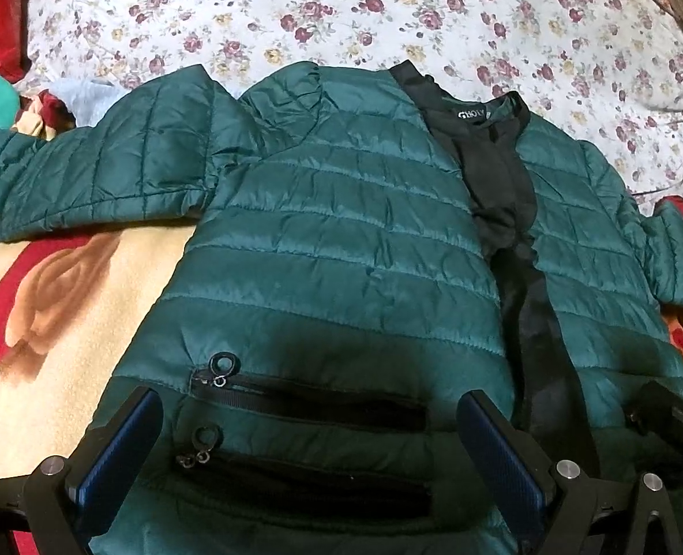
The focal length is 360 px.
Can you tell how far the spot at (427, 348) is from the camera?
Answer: 185 millimeters
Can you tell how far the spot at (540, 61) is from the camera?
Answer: 381 millimeters
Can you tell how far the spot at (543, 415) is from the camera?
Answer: 168 millimeters
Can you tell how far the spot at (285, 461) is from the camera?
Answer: 135 millimeters
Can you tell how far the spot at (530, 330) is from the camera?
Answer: 202 millimeters
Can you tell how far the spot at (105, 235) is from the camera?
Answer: 242 millimeters
